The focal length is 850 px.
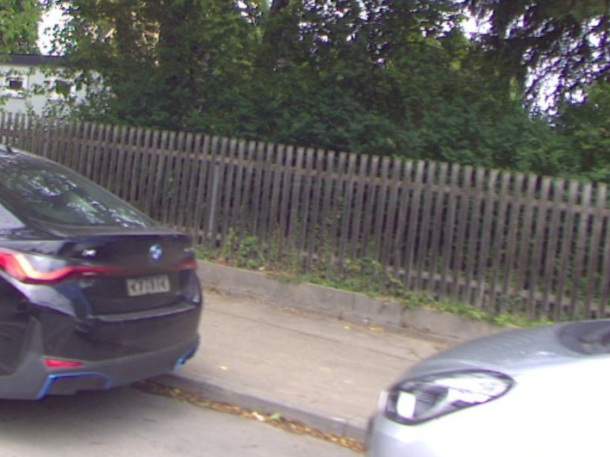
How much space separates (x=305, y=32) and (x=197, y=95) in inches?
64.4

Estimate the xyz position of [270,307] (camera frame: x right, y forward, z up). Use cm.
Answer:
(-34, 806, -71)

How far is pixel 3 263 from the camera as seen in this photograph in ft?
13.6

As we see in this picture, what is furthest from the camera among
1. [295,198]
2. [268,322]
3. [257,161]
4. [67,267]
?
[257,161]

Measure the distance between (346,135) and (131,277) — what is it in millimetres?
4178

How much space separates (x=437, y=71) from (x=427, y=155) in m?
0.96

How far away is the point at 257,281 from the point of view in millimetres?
8297

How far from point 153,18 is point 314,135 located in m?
2.63

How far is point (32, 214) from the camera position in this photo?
4258mm

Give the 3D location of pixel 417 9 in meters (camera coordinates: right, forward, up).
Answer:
(1.09, 8.51, 2.09)

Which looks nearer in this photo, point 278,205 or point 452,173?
point 452,173

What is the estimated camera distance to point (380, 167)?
8996mm

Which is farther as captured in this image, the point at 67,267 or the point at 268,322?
the point at 268,322

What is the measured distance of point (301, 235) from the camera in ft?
27.2

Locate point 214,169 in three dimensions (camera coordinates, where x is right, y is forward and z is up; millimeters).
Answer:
(-944, 8658, 586)

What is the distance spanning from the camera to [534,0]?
9370mm

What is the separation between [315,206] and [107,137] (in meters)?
2.57

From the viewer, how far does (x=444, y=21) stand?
916 cm

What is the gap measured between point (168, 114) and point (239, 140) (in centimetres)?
88

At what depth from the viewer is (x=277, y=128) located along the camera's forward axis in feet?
29.8

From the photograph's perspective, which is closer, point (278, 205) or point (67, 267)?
point (67, 267)

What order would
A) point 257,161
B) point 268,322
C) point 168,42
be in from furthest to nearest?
1. point 168,42
2. point 257,161
3. point 268,322

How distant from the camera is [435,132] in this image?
8.32 metres
